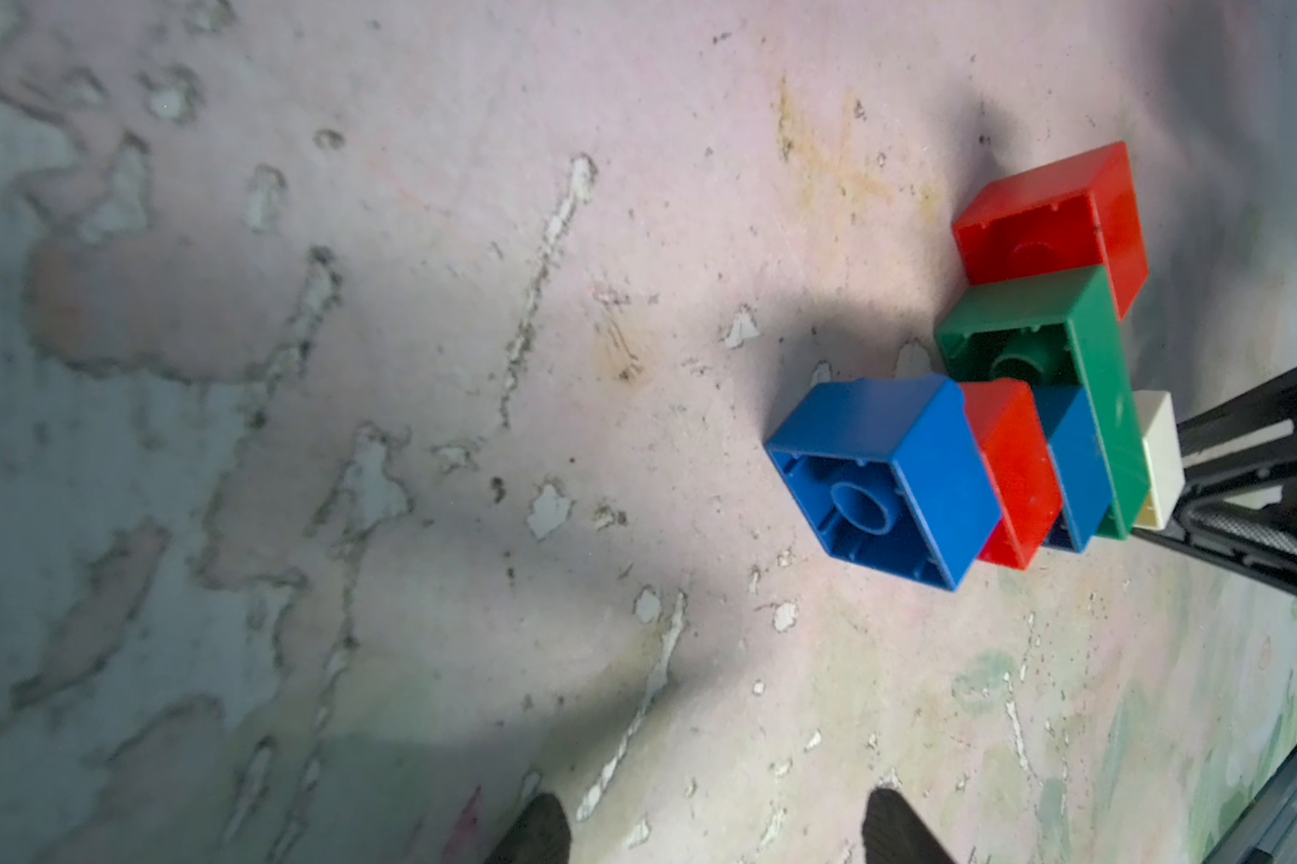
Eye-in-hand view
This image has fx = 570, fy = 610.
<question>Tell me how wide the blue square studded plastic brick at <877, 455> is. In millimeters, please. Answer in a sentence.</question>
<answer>The blue square studded plastic brick at <877, 455> is roughly 35 mm across.</answer>
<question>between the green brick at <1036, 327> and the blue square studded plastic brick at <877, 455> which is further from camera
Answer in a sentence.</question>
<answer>For the green brick at <1036, 327> versus the blue square studded plastic brick at <877, 455>, the deeper object is the green brick.</answer>
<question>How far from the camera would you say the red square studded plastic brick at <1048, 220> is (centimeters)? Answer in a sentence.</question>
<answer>The depth of the red square studded plastic brick at <1048, 220> is 12.4 cm.</answer>
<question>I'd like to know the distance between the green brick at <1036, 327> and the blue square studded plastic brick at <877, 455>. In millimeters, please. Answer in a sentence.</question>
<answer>The actual distance between the green brick at <1036, 327> and the blue square studded plastic brick at <877, 455> is close to 58 mm.</answer>
